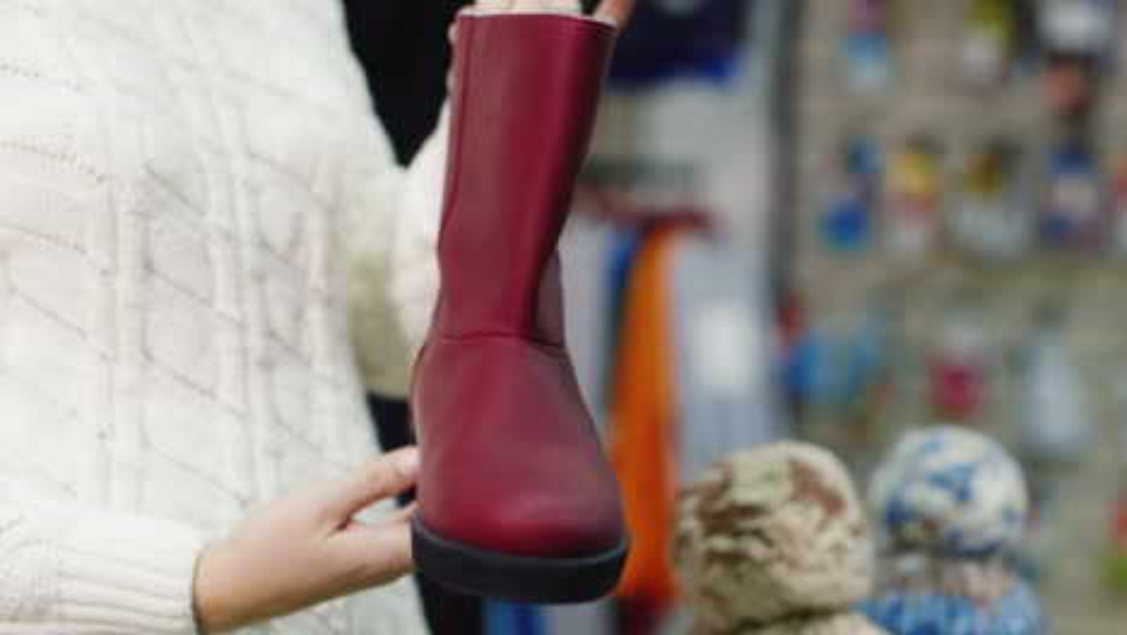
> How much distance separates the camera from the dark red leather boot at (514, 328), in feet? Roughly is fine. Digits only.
4
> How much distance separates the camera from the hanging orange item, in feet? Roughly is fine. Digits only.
11
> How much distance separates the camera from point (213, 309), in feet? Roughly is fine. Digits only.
4
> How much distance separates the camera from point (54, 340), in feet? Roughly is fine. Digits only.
4
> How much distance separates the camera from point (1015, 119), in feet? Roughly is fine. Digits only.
12
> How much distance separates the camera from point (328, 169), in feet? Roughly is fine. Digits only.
4
